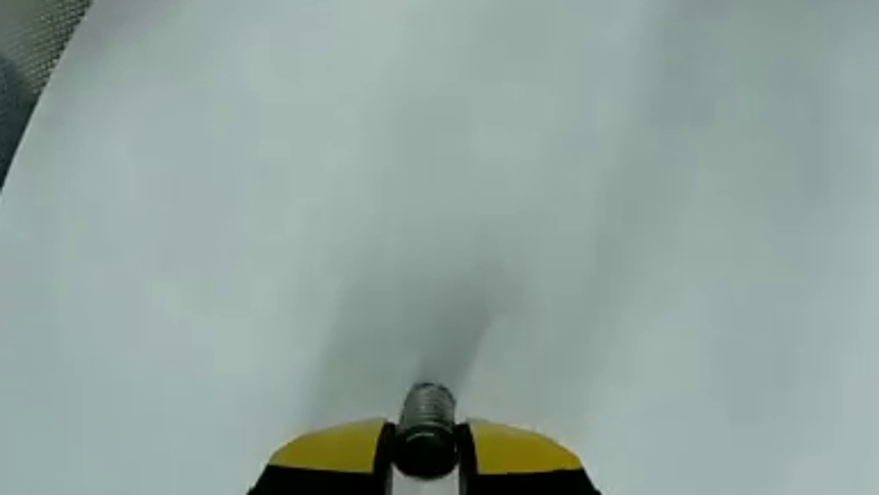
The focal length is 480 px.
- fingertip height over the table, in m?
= 0.029
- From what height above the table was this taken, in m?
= 0.164
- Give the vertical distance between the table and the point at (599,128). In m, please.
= 0.000
